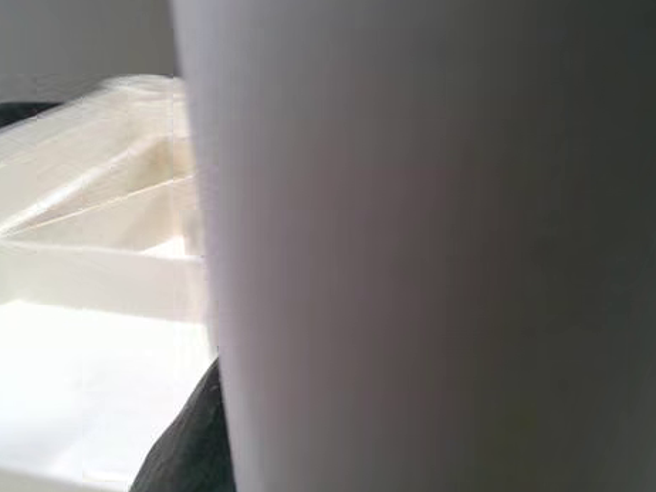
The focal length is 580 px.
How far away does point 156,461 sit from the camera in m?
0.067

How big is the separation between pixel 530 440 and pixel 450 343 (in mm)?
12

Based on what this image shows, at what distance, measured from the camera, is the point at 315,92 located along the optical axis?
4.8 cm

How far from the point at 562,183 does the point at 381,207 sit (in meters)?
0.014

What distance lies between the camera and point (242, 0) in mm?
48

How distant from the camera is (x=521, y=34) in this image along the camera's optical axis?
0.041m

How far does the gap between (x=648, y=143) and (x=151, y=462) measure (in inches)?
2.40

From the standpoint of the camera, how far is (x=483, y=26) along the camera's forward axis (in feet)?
0.138

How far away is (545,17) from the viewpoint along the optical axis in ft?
0.134

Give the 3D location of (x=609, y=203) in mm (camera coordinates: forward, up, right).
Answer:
(44, 3, 22)

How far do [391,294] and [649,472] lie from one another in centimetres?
3.1

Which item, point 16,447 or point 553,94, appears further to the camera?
point 16,447

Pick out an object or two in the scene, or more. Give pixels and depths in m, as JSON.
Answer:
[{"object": "held leg", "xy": [497, 263], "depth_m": 0.046}]

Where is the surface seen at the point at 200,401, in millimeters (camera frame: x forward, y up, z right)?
(71, -19, -15)

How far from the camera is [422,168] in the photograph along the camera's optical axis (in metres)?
0.046

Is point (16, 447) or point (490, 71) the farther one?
point (16, 447)

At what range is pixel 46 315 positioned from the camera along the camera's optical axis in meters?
0.279
